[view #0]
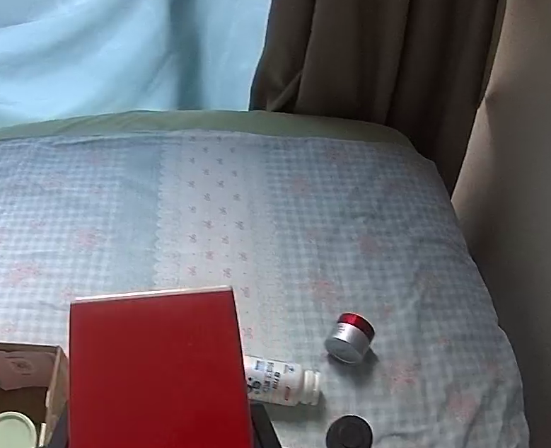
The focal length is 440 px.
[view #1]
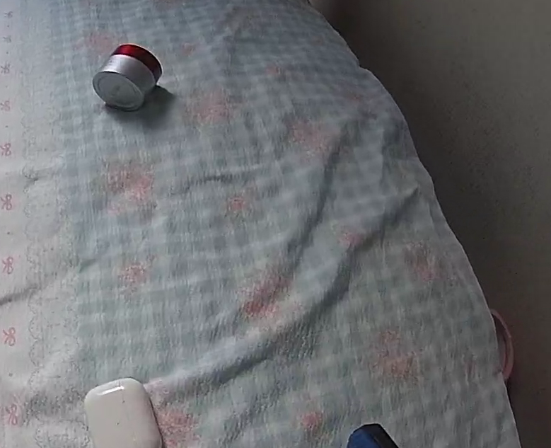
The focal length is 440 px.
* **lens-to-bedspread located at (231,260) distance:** 32.8 centimeters.
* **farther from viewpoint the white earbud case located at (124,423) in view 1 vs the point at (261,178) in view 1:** The point at (261,178) in view 1.
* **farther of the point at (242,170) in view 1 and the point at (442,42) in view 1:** The point at (442,42) in view 1.
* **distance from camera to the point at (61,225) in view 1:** 31.8 centimeters.
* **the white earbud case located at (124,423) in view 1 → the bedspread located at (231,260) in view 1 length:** 14.4 centimeters.
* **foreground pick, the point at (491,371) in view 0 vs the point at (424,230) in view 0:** The point at (491,371) in view 0.
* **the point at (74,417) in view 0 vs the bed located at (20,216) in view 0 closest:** The point at (74,417) in view 0.
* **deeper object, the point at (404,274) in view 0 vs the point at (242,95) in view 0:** The point at (242,95) in view 0.
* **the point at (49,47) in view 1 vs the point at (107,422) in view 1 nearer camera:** The point at (107,422) in view 1.
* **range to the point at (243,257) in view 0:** 62.4 centimeters.
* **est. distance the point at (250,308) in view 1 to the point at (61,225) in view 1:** 16.5 centimeters.
